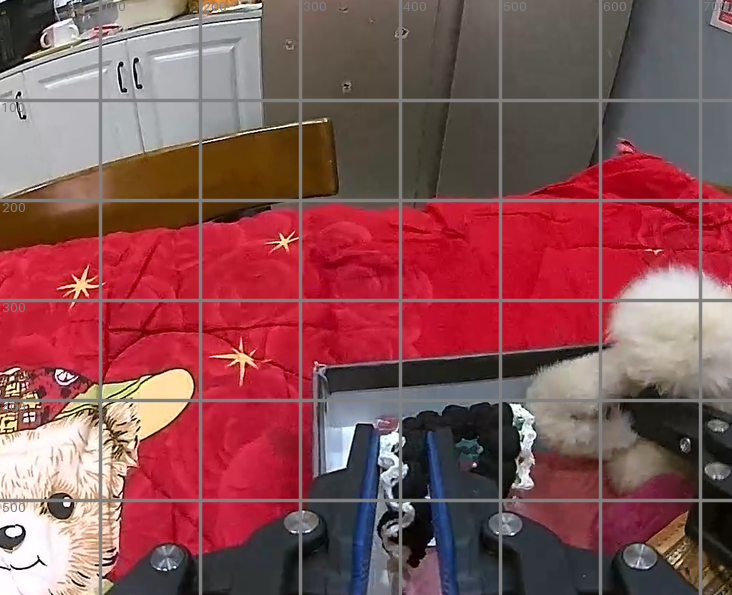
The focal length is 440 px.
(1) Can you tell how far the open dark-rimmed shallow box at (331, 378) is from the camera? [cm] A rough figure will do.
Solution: 15
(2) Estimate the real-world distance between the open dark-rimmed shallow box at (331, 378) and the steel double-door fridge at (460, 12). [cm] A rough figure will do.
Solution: 98
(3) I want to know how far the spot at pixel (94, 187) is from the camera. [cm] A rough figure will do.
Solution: 36
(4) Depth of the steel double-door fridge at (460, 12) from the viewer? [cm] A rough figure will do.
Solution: 83
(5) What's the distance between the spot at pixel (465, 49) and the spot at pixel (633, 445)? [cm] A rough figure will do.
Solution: 99
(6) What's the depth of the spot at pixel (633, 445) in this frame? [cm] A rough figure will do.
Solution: 13
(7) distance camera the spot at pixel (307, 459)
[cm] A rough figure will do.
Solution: 16
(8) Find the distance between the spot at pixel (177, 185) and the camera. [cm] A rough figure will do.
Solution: 38
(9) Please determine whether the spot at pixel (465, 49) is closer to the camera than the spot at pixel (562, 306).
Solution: No.
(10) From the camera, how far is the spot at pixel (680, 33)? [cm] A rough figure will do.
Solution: 71
